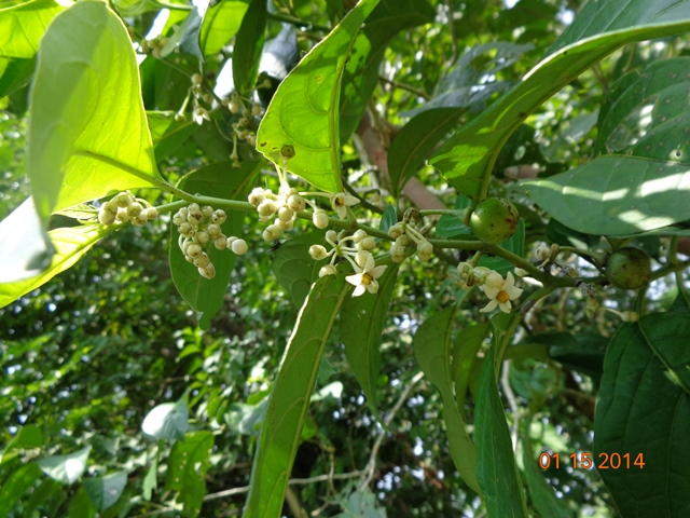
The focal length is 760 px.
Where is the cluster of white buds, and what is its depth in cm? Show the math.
Location: (293, 203)
Edge pixels: (249, 202), (358, 202)
Size in pixels = 358 - 249 = 109 px
Physical size: about 2.6 cm
Depth = focal length * physical size / size in pixels = 760 * 2.6 / 109 = 18.1 cm
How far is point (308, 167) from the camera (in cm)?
19.0
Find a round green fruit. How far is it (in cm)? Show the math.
Location: (494, 220)
Edge pixels: (472, 230), (516, 210)
Size in pixels = sqrt((516 - 472)^2 + (230 - 210)^2) = 48 px
Physical size: about 1.1 cm
Depth = focal length * physical size / size in pixels = 760 * 1.1 / 48 = 17.4 cm
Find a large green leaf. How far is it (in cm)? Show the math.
Location: (496, 448)
Edge pixels: (494, 334), (505, 515)
Size in pixels = sqrt((505 - 494)^2 + (515 - 334)^2) = 181 px
Physical size: about 4.6 cm
Depth = focal length * physical size / size in pixels = 760 * 4.6 / 181 = 19.3 cm
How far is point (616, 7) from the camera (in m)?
0.183
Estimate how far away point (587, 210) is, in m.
0.197
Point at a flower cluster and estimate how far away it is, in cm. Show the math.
Location: (354, 257)
Edge pixels: (326, 240), (377, 282)
Size in pixels = sqrt((377 - 326)^2 + (282 - 240)^2) = 66 px
Physical size: about 1.6 cm
Depth = focal length * physical size / size in pixels = 760 * 1.6 / 66 = 18.4 cm
